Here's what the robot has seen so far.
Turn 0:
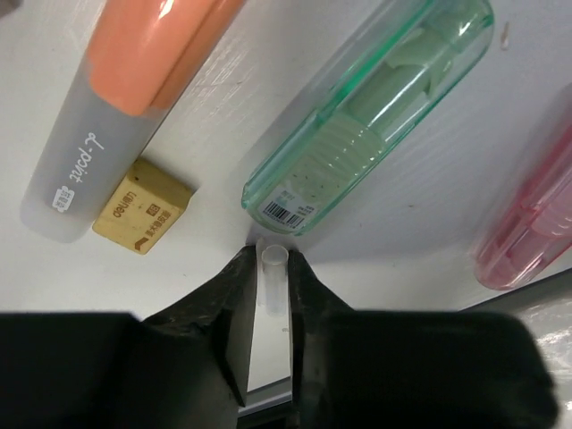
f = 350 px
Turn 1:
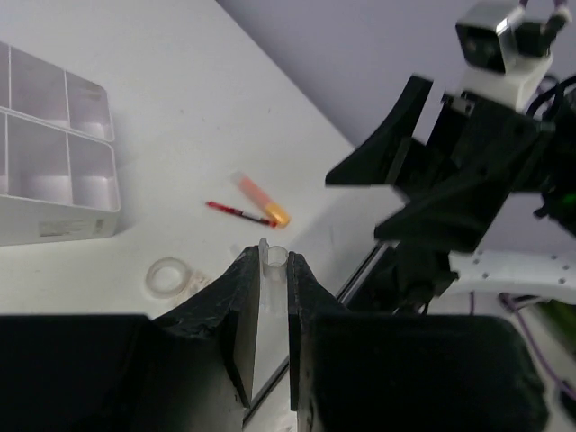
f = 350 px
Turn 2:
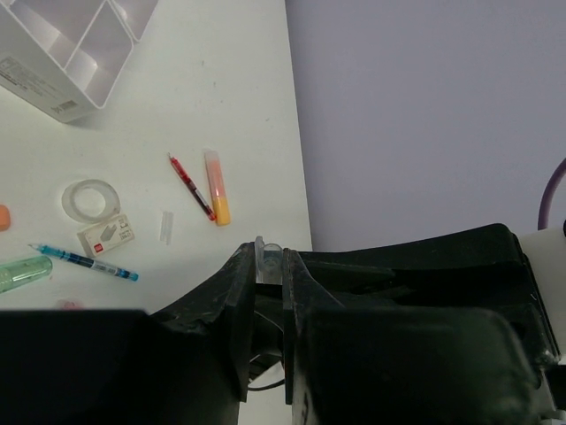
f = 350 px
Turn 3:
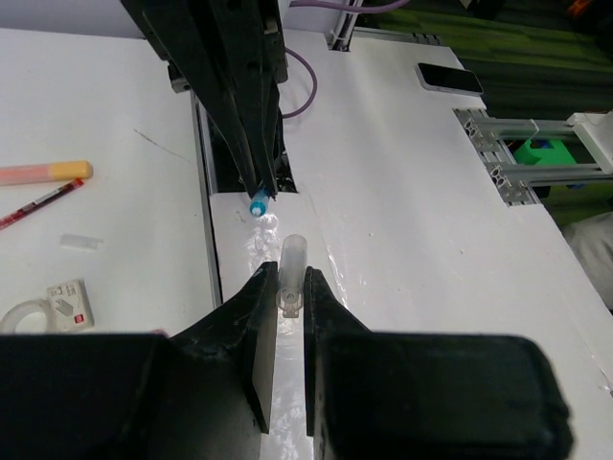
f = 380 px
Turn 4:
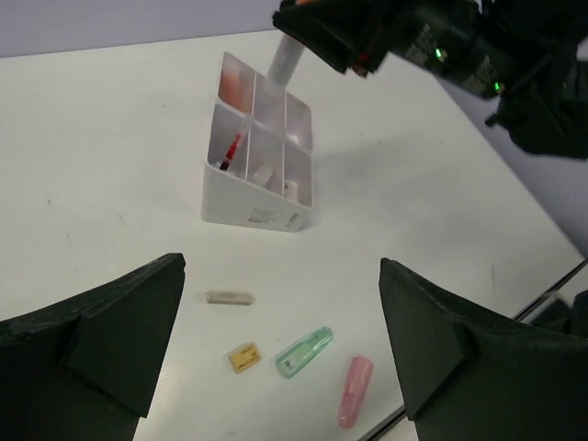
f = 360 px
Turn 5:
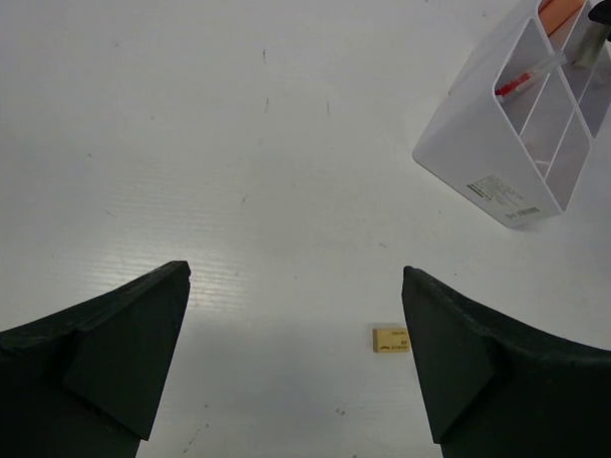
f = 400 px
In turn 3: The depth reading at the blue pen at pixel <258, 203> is 22.2cm.
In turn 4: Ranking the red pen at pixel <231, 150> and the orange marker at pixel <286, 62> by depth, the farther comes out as the red pen.
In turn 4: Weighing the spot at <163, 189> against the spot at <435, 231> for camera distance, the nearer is the spot at <163, 189>.
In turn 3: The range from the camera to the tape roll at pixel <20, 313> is 38.0cm.
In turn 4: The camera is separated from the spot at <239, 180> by 40.8cm.
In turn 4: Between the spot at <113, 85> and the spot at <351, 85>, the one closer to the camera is the spot at <113, 85>.
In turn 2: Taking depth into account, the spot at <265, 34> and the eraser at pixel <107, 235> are 53.9cm apart.
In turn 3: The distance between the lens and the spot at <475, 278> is 56.7cm.
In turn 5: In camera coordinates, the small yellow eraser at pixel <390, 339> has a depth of 36.3cm.
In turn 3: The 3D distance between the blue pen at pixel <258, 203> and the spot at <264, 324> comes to 12.8cm.
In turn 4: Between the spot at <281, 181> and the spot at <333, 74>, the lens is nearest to the spot at <281, 181>.
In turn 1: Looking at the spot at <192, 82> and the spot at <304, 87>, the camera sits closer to the spot at <192, 82>.
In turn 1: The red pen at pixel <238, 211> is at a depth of 54.6cm.
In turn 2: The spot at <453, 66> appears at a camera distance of 65.5cm.
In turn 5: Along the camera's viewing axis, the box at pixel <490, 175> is 37.4cm out.
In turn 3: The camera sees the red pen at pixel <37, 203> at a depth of 44.7cm.
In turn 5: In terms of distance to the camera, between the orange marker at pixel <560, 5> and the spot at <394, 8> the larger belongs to the spot at <394, 8>.
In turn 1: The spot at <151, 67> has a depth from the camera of 61.0cm.
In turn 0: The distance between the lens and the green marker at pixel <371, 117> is 9.1cm.
